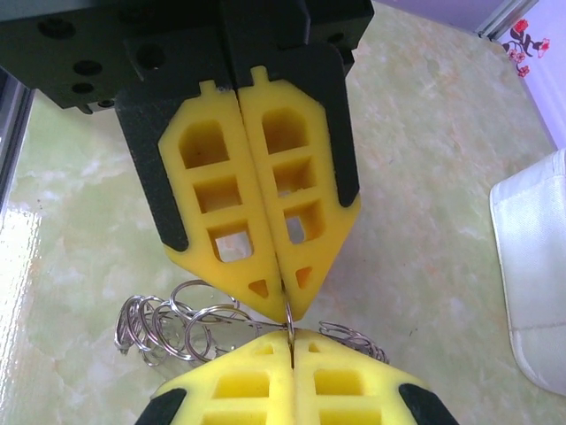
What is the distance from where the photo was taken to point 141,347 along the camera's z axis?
231 millimetres

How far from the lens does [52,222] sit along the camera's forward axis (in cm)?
24.9

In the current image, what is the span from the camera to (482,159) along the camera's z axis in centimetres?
47.6

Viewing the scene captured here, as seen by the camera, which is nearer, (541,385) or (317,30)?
(317,30)

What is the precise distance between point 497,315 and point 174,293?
1.098 ft

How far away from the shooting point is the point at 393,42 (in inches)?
20.38

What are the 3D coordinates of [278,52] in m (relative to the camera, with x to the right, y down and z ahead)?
(-0.002, -0.037, 0.080)

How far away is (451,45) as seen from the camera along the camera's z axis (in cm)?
58.0

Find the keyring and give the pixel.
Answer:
(181, 327)

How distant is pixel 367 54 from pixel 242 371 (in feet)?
1.630

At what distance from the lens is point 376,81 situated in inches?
18.14

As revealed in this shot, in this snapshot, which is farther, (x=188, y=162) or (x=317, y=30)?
(x=317, y=30)

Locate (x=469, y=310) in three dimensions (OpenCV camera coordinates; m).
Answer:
(0.192, 0.101, 0.356)

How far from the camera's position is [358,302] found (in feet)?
1.031

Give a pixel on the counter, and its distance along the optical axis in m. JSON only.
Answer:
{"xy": [424, 204], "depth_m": 0.397}

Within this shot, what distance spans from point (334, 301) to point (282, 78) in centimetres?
25.4

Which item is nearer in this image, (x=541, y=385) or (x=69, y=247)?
(x=69, y=247)

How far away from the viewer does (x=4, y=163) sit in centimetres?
25.6
